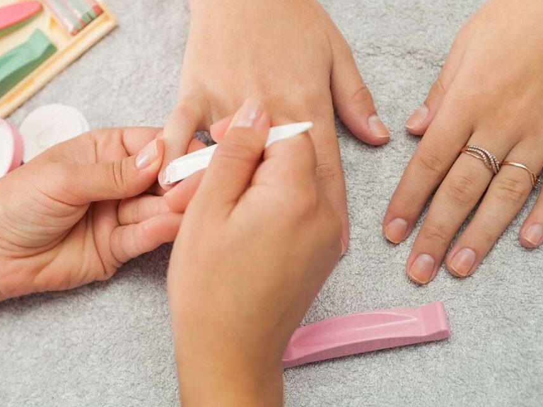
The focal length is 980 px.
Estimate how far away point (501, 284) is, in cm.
51.6
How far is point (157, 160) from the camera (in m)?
0.50
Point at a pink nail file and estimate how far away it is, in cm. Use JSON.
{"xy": [367, 334], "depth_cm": 50.7}
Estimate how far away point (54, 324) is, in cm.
54.9
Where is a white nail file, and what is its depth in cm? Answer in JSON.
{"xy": [207, 153], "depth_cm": 47.7}
